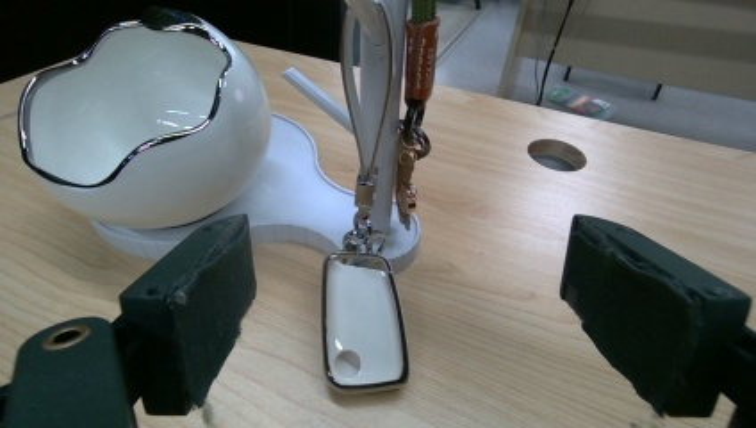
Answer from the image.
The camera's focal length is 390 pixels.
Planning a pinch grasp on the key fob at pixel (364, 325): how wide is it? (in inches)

roughly 1.5 in

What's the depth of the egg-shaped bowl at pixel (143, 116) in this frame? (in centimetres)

roughly 26.7 cm

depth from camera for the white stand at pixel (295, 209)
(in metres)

roughly 0.258 m

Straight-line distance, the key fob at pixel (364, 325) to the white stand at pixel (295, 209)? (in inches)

roughly 4.0 in

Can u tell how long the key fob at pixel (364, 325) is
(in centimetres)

roughly 6.1 cm

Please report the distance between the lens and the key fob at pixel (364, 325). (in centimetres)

roughly 18.8 cm

